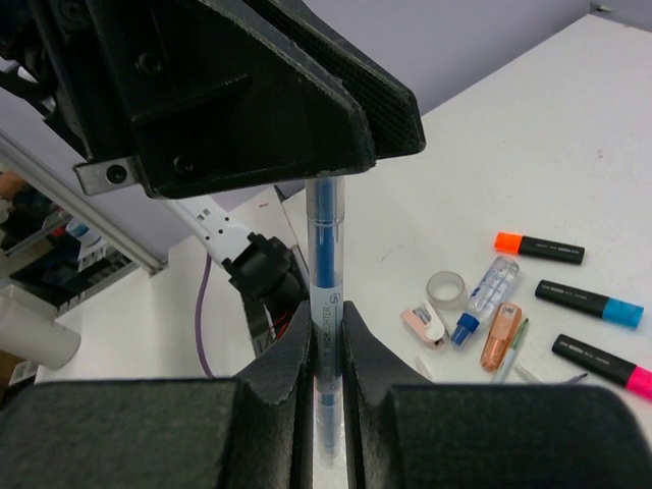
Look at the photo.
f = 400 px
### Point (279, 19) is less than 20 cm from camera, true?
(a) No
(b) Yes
(b) Yes

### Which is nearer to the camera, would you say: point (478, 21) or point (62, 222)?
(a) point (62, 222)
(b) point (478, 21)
(b) point (478, 21)

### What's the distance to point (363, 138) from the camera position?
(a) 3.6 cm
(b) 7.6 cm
(b) 7.6 cm

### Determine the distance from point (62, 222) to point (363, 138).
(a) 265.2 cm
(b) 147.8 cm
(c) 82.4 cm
(b) 147.8 cm

